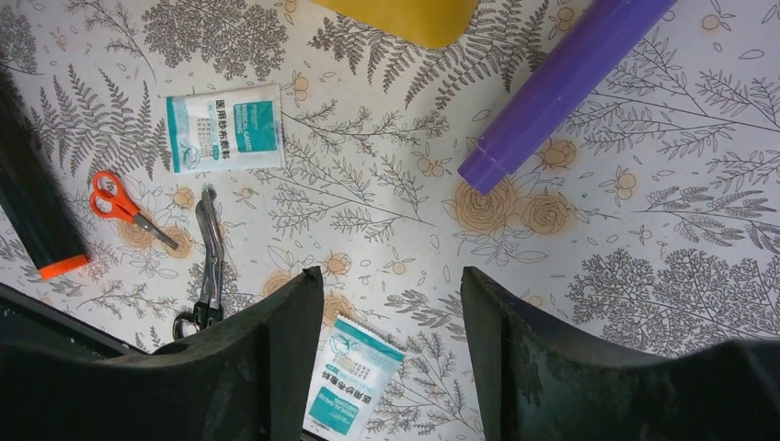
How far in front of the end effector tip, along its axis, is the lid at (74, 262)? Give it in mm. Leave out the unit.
110
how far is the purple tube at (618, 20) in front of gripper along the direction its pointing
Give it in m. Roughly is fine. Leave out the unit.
0.13
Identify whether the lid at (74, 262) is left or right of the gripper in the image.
left
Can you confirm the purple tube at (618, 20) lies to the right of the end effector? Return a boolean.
true
